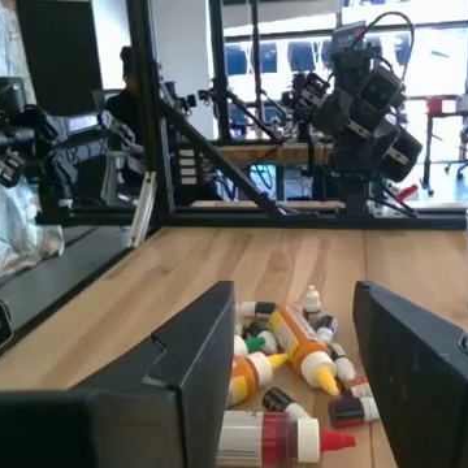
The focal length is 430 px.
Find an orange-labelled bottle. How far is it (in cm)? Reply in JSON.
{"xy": [307, 350], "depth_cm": 36.5}
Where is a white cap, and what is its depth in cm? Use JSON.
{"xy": [307, 424], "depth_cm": 28.6}
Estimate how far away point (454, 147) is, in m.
3.622
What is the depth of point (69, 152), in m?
0.887
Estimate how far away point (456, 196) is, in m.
3.013
